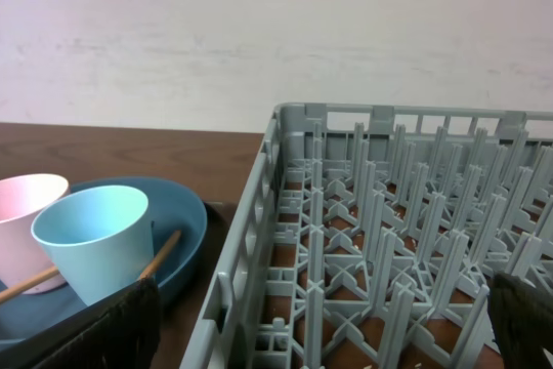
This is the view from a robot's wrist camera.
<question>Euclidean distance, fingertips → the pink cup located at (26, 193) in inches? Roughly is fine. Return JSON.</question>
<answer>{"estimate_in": 13}</answer>
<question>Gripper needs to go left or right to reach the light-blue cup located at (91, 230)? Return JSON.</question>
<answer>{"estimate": "left"}</answer>
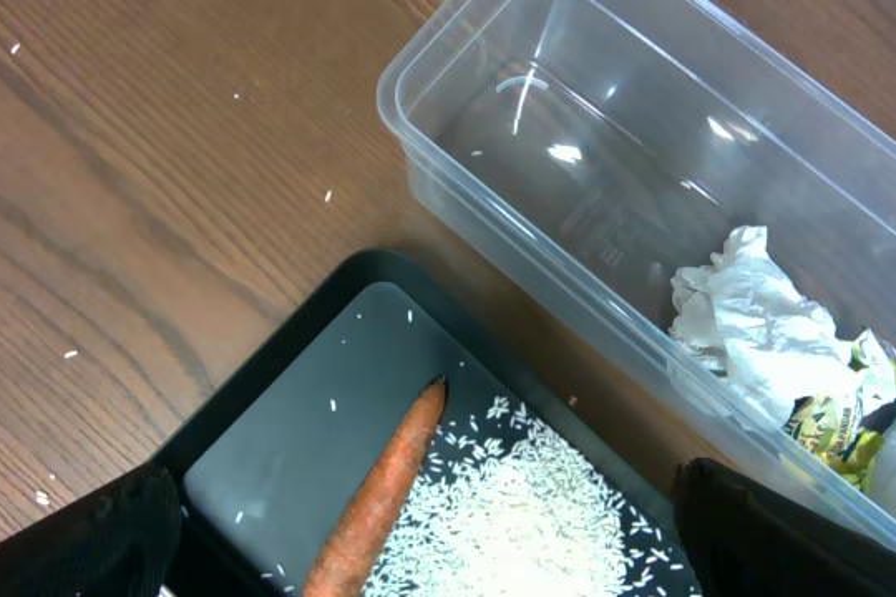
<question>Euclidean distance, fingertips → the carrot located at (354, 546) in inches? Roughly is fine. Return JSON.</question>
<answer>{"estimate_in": 8}</answer>
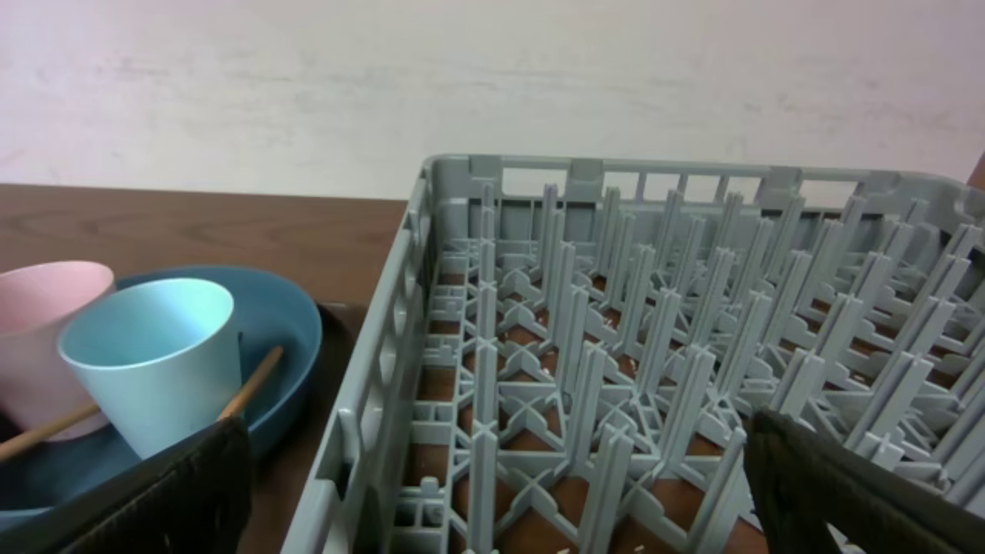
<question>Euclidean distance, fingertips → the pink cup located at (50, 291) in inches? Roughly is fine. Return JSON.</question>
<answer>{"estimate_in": 13}</answer>
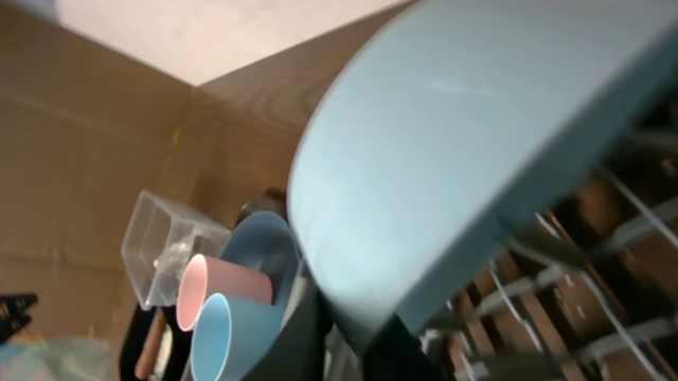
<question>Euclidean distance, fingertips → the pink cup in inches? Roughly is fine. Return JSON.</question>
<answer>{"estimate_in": 11}</answer>
